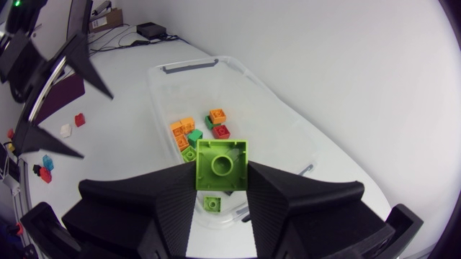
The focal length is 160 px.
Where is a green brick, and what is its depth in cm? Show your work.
Location: (221, 173)
Endpoints: (221, 139), (221, 190)
Size in the image = 190 - 139 = 51 px
Real size ≈ 3.1 cm
Distance = focal length · real size / size in the image = 160 · 3.1 / 51 = 9.7 cm
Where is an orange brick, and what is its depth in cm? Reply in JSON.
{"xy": [217, 114], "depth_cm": 39.6}
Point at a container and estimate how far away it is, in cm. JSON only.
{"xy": [199, 85], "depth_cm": 35.3}
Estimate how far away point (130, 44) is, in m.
0.73
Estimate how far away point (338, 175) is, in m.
0.37
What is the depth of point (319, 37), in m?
0.37
